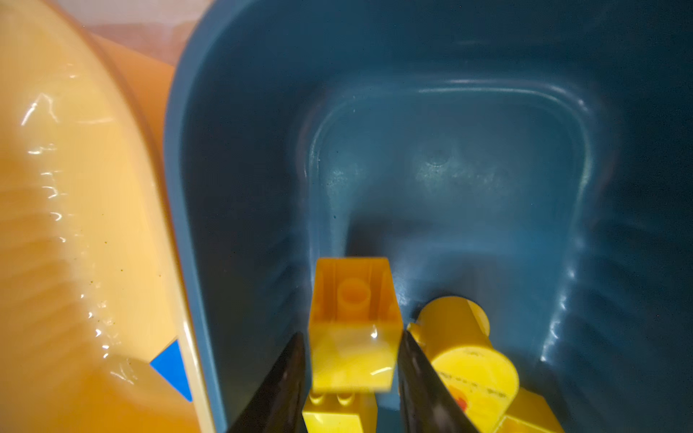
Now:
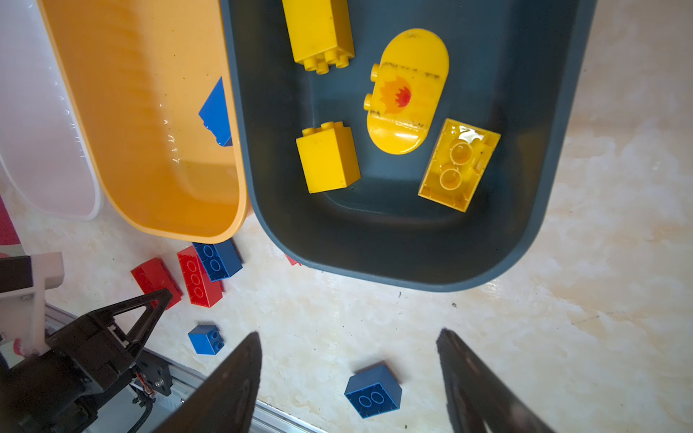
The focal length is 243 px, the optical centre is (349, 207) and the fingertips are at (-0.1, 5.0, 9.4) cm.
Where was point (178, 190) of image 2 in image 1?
[115, 397]
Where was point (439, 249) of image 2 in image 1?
out of view
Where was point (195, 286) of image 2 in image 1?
out of view
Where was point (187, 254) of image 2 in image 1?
out of view
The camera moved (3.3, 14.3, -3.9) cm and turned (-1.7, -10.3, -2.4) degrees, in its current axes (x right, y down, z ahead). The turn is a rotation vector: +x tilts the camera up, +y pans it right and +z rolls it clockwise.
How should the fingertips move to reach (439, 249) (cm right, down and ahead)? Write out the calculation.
In image 1: out of view, so can't triangulate
Estimated depth ≈ 15.9 cm
Right of the camera ≈ 5.8 cm
Down from the camera ≈ 2.6 cm
Offset = (right, down, depth) - fingertips = (5.8, 2.6, 15.9) - (-0.1, 5.0, 9.4) = (5.9, -2.4, 6.5) cm
Would closing now pinch that exact spot? no
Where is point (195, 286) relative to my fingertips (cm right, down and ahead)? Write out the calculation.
In image 1: out of view, so can't triangulate
Estimated depth ≈ 28.6 cm
Right of the camera ≈ -18.2 cm
Down from the camera ≈ 8.7 cm
Offset = (right, down, depth) - fingertips = (-18.2, 8.7, 28.6) - (-0.1, 5.0, 9.4) = (-18.1, 3.7, 19.2) cm
Would closing now pinch that exact spot? no
